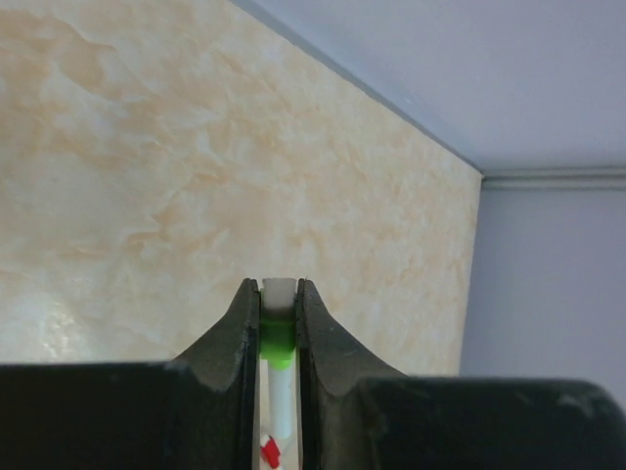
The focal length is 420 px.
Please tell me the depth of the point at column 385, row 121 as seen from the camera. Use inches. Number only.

18.0

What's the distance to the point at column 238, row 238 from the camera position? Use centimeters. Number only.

30.7

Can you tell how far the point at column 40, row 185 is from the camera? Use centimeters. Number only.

20.1

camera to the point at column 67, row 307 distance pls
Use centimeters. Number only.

21.6

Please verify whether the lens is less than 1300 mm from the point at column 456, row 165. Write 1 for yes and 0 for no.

1

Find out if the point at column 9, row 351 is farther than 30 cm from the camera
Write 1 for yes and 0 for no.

0

